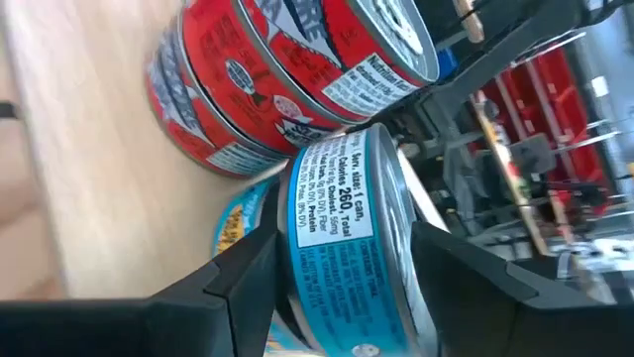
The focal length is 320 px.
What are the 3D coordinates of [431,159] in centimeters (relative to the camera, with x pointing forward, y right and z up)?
(227.0, 79.9, 15.8)

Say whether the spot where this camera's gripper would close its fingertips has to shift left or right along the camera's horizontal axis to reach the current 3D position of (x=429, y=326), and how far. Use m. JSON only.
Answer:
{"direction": "right", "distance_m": 0.024}

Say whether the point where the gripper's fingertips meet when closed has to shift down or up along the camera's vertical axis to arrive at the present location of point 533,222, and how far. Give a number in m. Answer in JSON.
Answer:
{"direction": "down", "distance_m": 0.360}

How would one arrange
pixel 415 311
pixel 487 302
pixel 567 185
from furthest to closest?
pixel 567 185 > pixel 415 311 > pixel 487 302

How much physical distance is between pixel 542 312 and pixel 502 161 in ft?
10.01

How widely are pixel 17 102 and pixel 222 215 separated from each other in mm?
80

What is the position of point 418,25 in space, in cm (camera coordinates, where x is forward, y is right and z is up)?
(14.1, 4.4, 6.9)

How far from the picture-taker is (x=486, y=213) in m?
3.37

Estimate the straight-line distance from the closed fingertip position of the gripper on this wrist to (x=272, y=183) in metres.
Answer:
0.04

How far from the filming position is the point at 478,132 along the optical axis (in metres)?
2.84

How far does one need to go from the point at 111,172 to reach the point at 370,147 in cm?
9.4

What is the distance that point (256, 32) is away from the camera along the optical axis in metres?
0.10

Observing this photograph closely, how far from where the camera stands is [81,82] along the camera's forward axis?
0.384 feet

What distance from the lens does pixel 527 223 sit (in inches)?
114.21

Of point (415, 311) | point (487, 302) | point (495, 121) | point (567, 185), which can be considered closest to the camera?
point (487, 302)

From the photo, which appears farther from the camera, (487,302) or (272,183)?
(272,183)

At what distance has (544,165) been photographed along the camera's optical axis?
9.709ft

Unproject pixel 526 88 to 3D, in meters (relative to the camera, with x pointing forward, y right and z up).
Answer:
(3.319, 2.178, 0.972)

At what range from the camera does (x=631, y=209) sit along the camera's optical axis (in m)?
3.34

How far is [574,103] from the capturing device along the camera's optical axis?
3.21 m

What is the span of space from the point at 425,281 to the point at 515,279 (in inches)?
1.13

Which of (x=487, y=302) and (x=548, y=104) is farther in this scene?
(x=548, y=104)

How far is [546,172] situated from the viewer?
120.33 inches

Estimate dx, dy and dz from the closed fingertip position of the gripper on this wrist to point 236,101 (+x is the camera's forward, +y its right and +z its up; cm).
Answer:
(0.4, -4.0, 4.7)

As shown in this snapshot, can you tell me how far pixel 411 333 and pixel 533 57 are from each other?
13.182 feet

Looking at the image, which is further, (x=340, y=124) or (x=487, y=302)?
(x=340, y=124)

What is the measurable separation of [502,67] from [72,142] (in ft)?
1.84
